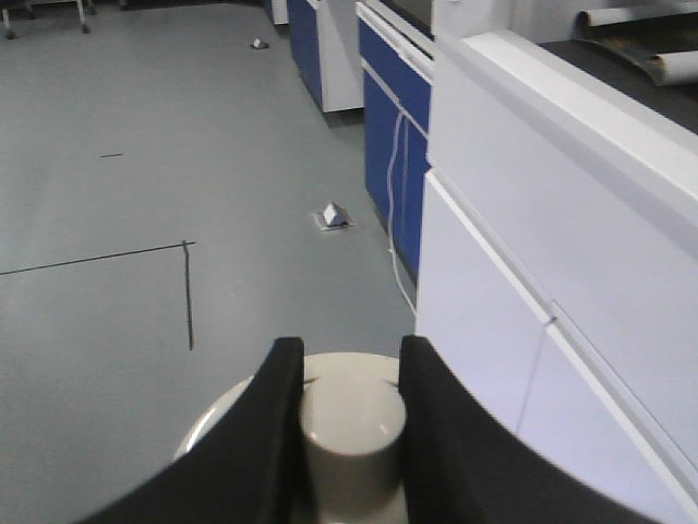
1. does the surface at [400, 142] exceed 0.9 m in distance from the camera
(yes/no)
Yes
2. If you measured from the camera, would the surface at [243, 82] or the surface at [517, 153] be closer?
The surface at [517, 153]
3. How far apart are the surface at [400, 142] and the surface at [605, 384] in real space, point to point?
Approx. 0.97 m
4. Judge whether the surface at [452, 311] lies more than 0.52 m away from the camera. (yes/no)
Yes
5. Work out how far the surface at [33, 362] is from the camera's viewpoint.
Approx. 1.41 m
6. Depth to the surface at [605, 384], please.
Approx. 0.56 m
